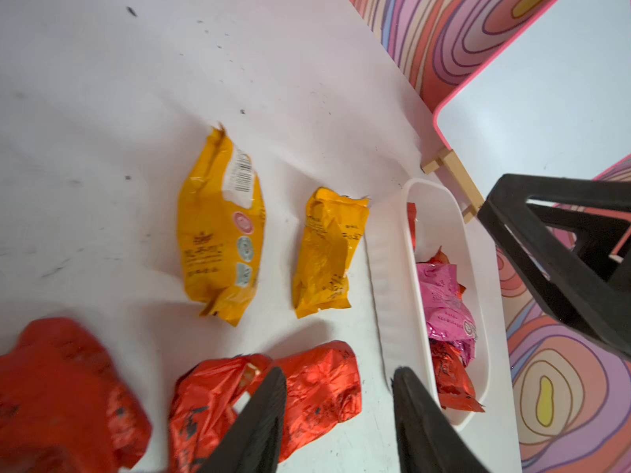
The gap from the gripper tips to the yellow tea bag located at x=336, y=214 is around 14 centimeters.
